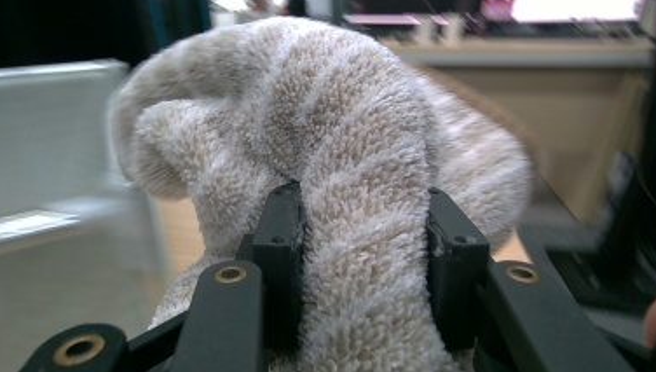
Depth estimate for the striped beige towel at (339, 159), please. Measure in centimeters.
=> roughly 9.0cm
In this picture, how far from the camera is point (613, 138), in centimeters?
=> roughly 151.3cm
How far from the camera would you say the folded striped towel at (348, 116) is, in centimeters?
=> roughly 9.2cm
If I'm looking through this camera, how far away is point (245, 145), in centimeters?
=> roughly 10.6cm
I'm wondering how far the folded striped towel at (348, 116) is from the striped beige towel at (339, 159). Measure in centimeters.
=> roughly 1.1cm
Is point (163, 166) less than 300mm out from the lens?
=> yes
